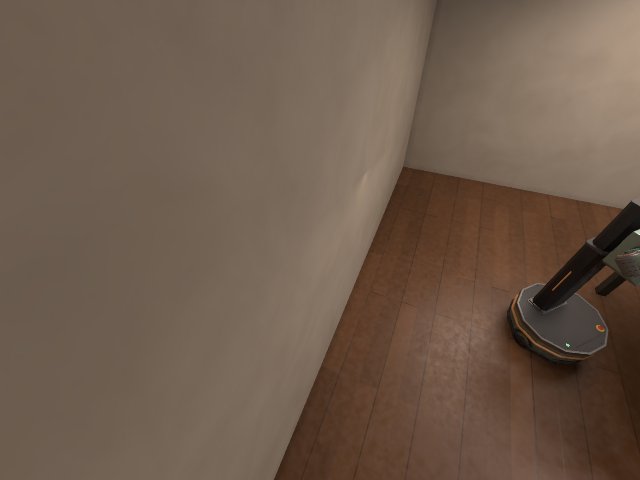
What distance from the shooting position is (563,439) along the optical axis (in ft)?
5.850

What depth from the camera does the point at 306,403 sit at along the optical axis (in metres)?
1.969

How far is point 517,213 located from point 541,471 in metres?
2.383

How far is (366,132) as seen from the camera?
1.513 meters

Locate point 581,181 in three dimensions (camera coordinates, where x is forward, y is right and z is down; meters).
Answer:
(3.135, 2.848, -0.637)

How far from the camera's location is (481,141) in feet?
10.691

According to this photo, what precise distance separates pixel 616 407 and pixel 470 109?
2788mm

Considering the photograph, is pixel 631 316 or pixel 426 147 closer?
pixel 631 316

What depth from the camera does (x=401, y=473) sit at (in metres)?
1.700

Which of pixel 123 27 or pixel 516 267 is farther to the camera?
pixel 516 267

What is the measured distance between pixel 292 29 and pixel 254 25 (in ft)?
0.490

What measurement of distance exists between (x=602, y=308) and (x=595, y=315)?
0.470 meters

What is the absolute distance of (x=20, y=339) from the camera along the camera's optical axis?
320mm

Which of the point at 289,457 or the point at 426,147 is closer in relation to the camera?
the point at 289,457

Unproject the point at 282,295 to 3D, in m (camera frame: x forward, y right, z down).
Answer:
(1.025, -0.133, 0.198)

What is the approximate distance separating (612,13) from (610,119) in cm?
88.8

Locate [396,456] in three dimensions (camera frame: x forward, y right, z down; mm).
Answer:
(1755, 467, 1320)

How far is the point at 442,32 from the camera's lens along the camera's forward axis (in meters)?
2.734

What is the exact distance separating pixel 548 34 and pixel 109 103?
345.1 centimetres

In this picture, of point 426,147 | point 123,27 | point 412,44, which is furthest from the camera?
point 426,147

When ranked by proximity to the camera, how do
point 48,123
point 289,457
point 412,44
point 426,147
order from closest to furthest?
point 48,123 < point 289,457 < point 412,44 < point 426,147

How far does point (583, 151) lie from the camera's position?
293.9 centimetres

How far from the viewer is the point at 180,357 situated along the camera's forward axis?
23.15 inches
